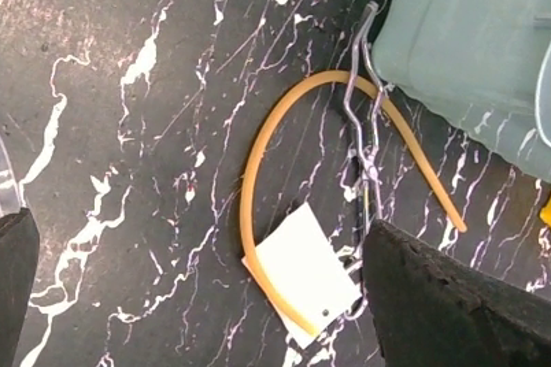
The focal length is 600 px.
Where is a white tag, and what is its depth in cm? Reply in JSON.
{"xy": [306, 273], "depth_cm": 40.9}
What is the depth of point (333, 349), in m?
0.45
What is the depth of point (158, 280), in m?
0.35
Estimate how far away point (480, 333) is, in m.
0.09
